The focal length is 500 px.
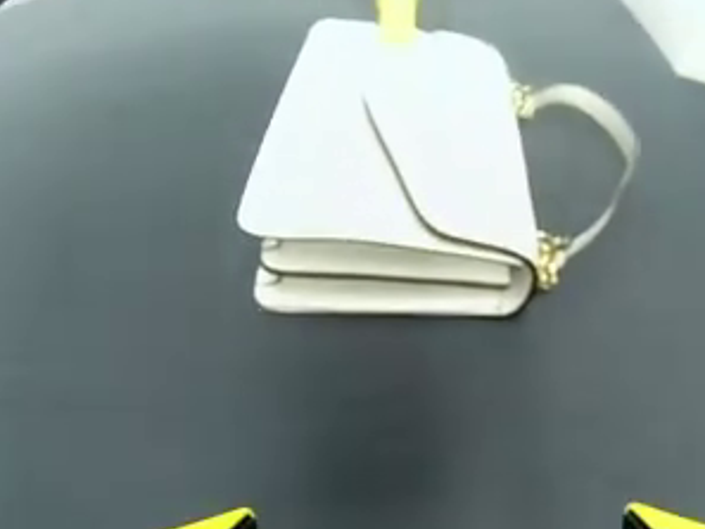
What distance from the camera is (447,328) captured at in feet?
0.796

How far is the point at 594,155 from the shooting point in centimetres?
32.7

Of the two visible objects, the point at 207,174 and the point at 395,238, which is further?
the point at 207,174

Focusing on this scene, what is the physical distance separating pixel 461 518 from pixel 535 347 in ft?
0.307

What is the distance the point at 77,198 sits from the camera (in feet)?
1.016

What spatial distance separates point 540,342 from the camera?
0.775 ft

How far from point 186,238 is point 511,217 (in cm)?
18.0

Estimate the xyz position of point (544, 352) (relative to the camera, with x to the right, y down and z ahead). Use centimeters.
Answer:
(9.5, 4.3, 23.3)

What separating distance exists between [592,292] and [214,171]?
9.49 inches

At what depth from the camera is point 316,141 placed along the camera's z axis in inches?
9.37

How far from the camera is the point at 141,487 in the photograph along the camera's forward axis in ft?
0.645

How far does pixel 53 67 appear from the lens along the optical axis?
1.441 ft

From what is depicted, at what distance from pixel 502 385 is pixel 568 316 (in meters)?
0.057

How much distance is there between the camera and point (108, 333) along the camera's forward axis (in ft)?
0.804

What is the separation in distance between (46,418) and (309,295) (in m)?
0.154

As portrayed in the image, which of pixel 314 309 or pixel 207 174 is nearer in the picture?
pixel 314 309

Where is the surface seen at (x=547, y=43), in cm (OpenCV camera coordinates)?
(17.9, -22.2, 43.4)

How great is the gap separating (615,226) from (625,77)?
0.716 feet

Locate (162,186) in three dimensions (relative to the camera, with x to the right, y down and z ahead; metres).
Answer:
(-0.124, -0.053, 0.311)

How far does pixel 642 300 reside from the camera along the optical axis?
25.1 centimetres

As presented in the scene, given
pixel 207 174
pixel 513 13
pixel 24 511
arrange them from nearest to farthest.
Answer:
pixel 24 511
pixel 207 174
pixel 513 13

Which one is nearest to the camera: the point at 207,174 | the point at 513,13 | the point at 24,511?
the point at 24,511
